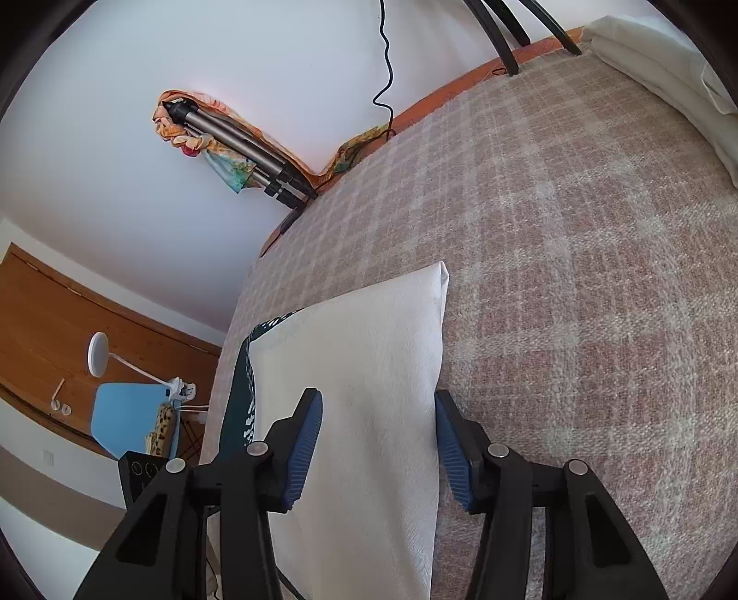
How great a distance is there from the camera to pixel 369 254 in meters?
0.21

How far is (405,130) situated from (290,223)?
0.879 feet

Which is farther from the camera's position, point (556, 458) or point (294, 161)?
point (294, 161)

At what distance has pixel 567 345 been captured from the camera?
0.08 metres

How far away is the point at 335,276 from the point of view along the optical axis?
23.6cm

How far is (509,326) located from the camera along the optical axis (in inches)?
4.16

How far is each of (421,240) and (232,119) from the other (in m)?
0.37

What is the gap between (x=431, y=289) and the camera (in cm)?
13.3

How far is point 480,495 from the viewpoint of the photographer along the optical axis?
0.206 ft

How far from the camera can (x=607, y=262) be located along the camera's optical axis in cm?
7.9

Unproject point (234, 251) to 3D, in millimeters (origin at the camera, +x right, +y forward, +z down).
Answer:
(-395, 729, -199)

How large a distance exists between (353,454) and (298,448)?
54mm

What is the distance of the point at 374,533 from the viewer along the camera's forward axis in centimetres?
10.3

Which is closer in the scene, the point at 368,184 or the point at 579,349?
the point at 579,349

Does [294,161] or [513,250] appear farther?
[294,161]

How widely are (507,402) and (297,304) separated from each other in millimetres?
228

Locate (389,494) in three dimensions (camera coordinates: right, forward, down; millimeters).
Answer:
(8, 107, 76)

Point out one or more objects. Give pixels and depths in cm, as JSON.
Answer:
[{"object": "plaid bed cover", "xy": [576, 277], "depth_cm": 8.8}]
